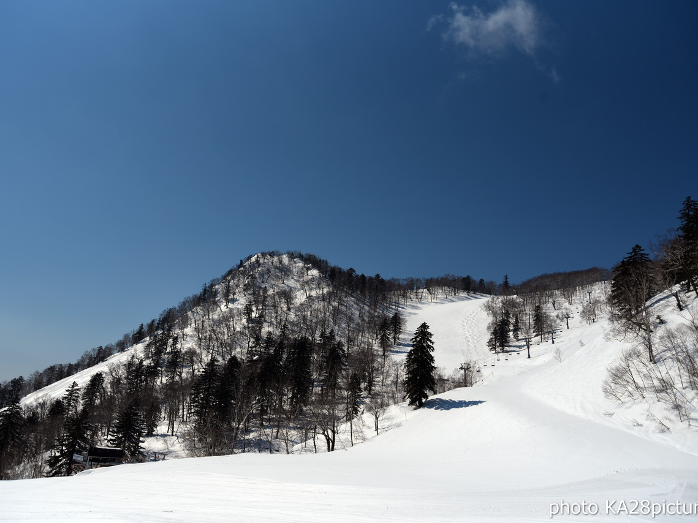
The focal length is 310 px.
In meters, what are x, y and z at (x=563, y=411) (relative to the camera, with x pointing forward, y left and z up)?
(25.71, -16.90, -11.94)

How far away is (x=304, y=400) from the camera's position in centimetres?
5349

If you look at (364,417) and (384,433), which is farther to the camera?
(364,417)

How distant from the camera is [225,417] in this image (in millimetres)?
44854

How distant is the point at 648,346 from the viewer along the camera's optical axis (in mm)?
22726

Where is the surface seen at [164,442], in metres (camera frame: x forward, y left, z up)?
(45.53, 28.07, -27.36)

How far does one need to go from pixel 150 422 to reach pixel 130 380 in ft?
92.0

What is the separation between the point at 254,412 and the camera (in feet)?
179

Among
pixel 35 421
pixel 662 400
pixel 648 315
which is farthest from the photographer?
pixel 35 421

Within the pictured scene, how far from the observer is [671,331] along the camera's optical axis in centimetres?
2449

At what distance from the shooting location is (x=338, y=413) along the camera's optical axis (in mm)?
49645

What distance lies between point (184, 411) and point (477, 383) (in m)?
55.5

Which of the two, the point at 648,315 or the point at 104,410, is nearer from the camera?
the point at 648,315

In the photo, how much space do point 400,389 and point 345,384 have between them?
10986 mm

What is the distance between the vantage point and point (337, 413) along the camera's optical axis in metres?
48.9

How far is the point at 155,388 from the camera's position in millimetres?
67698

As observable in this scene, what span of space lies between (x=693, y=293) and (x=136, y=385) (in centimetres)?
9287

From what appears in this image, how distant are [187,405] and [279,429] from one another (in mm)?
28322

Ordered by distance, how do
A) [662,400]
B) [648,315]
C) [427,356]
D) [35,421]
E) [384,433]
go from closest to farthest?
[662,400]
[648,315]
[384,433]
[427,356]
[35,421]

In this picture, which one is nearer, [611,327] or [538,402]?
[538,402]

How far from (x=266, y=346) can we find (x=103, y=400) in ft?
114

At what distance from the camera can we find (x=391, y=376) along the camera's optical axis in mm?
72427

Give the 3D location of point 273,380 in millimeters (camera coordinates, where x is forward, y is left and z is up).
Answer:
(57017, 14238, -22087)
